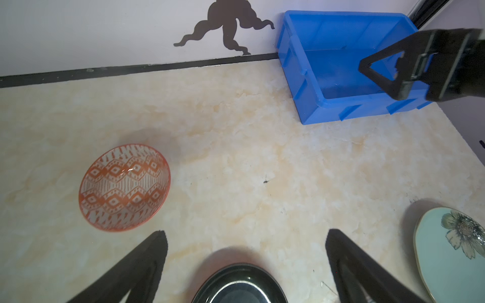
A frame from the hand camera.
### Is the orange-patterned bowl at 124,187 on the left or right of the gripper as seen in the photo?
left

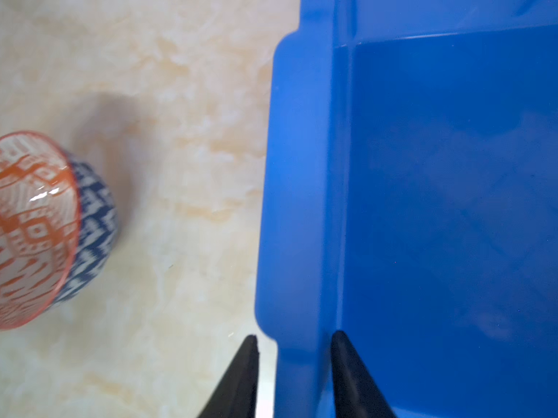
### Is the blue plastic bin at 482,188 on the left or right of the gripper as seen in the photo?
right

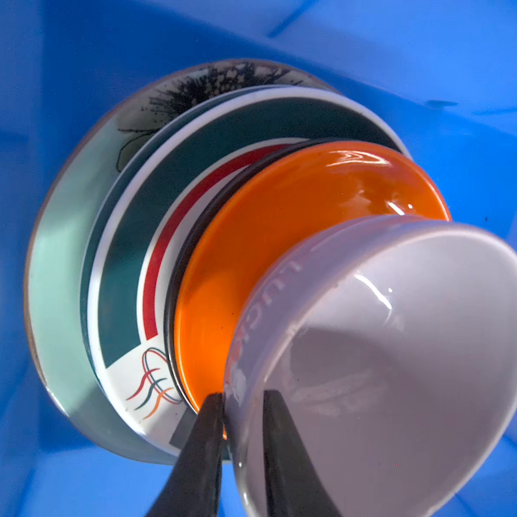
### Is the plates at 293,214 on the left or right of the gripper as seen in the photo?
right

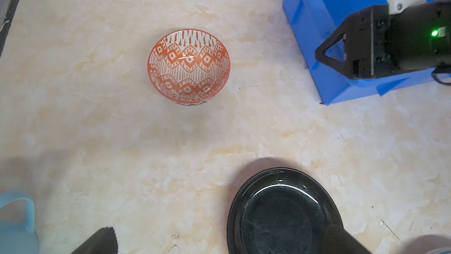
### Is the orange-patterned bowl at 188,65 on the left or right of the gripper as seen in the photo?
left

